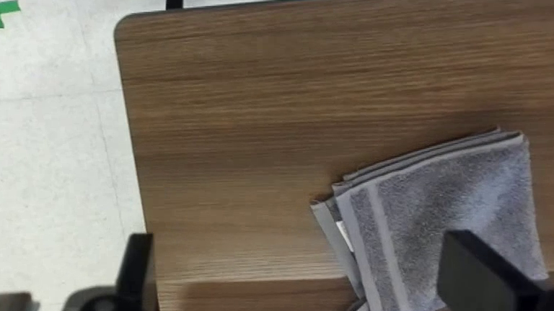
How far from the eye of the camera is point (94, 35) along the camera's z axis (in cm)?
118.5

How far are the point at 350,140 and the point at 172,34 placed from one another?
0.19 metres

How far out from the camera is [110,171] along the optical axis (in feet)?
4.32

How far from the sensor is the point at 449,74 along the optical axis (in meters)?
0.49

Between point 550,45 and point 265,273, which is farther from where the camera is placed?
point 265,273

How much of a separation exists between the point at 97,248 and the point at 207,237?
3.198ft

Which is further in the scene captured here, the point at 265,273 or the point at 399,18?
the point at 265,273

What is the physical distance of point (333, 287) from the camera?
57.9 centimetres

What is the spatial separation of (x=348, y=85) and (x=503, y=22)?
133 mm

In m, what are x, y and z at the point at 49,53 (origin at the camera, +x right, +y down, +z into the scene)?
(-0.528, -0.238, 1.196)

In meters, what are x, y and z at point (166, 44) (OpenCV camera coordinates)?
(-0.098, -0.098, 0.468)

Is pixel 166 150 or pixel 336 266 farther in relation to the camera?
pixel 336 266

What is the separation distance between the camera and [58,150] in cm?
129.1

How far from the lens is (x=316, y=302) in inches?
23.07

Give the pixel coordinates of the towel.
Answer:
(441, 221)

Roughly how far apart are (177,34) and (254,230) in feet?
0.69

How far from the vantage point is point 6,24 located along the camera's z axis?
1.16 m

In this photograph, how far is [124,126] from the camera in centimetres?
127.2
